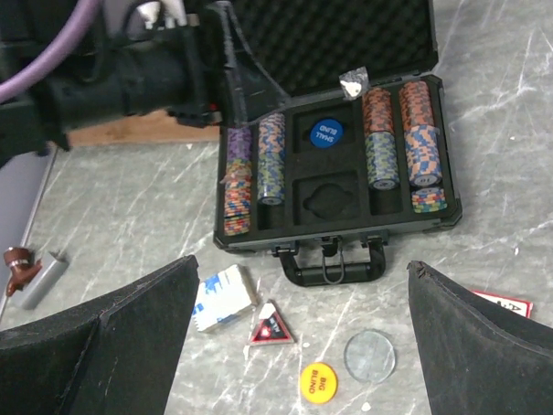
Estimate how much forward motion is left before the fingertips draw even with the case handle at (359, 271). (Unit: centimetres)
Estimated 19.5 centimetres.
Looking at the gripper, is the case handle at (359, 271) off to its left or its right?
It's right for the case handle at (359, 271).
